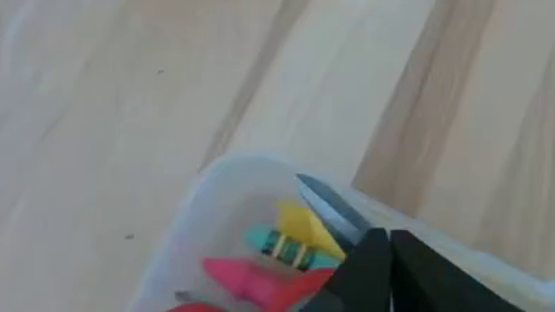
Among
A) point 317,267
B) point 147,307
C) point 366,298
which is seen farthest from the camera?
point 147,307

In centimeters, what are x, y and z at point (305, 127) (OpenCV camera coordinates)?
(1.0, -0.9, 15.4)

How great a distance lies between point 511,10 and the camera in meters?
0.156

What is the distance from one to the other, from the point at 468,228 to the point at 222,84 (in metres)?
0.096

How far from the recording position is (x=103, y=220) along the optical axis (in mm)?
153

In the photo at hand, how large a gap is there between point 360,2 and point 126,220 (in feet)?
0.350

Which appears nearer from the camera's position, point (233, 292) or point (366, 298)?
point (366, 298)

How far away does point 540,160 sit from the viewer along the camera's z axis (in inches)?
5.87

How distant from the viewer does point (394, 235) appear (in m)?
0.100

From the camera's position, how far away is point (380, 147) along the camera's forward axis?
152 mm

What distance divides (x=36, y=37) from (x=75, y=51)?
0.013m

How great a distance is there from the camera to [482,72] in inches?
6.06

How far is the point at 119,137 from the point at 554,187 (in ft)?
0.486

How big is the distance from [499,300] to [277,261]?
0.079 meters

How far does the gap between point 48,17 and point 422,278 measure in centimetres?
14.7

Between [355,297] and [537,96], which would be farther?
[537,96]

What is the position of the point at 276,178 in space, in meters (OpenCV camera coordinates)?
(0.000, 0.008, 0.151)

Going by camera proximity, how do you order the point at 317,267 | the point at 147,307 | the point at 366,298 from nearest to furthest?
the point at 366,298
the point at 317,267
the point at 147,307

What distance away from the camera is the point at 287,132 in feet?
0.506

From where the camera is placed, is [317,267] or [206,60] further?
[206,60]

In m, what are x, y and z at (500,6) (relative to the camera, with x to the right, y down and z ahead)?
(0.080, -0.054, 0.157)

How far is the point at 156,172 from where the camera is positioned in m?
0.154

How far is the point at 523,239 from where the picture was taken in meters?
0.146
